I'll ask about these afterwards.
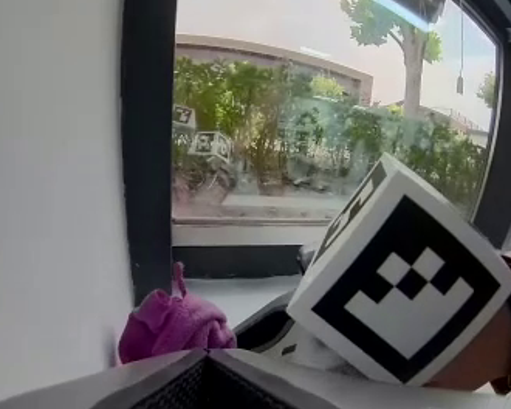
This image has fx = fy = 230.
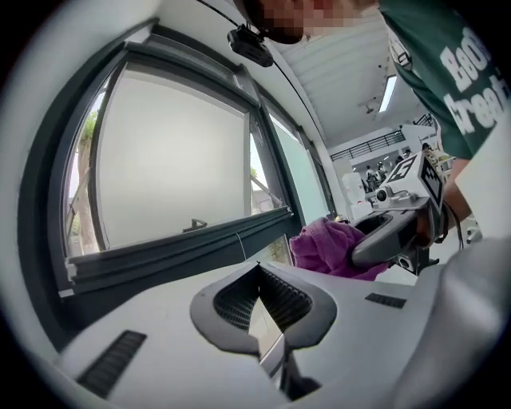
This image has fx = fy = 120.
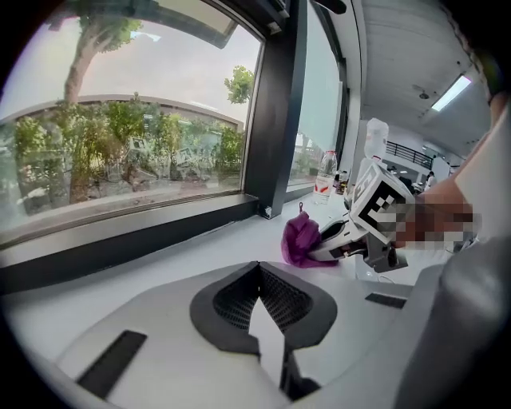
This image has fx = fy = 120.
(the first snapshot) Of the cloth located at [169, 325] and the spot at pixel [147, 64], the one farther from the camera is the spot at pixel [147, 64].
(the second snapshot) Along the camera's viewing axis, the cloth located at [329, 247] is 100 millimetres out.
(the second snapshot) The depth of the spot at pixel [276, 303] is 77 millimetres.
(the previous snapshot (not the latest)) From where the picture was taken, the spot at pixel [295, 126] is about 2232 millimetres away.
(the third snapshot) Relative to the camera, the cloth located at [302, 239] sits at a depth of 194 millimetres.
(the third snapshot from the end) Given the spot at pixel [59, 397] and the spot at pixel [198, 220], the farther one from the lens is the spot at pixel [198, 220].
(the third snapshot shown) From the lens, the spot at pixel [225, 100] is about 262 millimetres away.
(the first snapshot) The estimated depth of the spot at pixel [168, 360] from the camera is 80 millimetres.
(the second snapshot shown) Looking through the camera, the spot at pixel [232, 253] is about 325 millimetres away.
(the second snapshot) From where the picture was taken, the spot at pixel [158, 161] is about 366 millimetres away.
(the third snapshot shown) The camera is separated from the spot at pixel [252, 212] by 355 millimetres.
